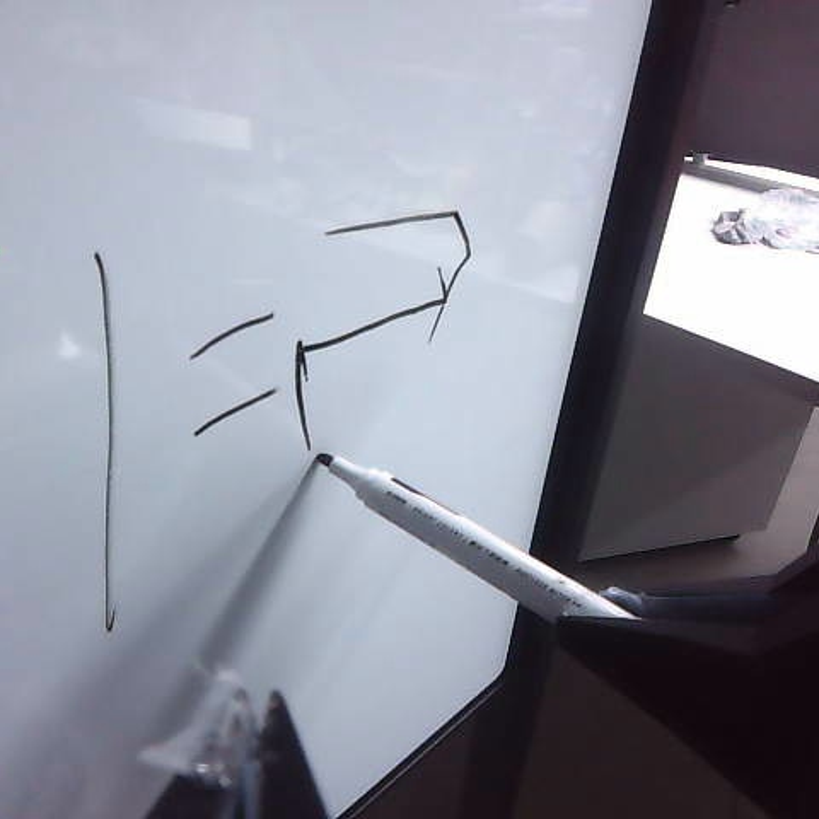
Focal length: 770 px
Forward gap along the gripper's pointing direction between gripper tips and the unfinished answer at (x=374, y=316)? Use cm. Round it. 20 cm.
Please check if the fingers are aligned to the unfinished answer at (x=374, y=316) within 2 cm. No.
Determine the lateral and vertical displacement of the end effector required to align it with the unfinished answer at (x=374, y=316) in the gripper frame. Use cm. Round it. Right by 2 cm and down by 3 cm.
